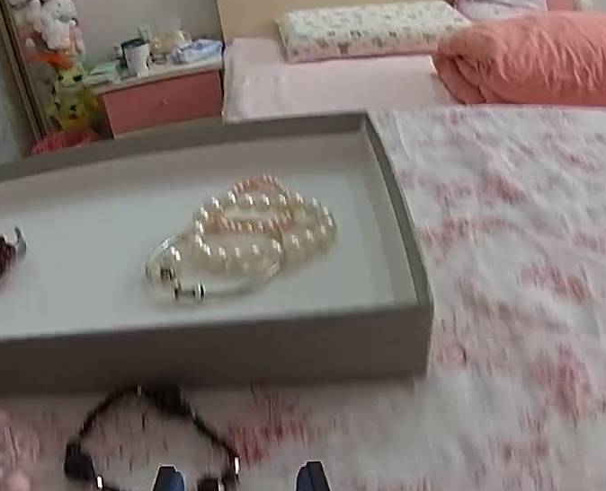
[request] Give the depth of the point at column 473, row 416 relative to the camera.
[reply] Roughly 18.5 cm.
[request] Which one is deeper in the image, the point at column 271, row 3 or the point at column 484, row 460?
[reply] The point at column 271, row 3.
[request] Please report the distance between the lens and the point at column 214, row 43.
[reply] Roughly 201.9 cm.
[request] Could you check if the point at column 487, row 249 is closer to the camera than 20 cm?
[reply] No.
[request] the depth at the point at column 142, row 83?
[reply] Roughly 188.6 cm.
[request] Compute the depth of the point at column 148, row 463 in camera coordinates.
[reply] Roughly 17.8 cm.
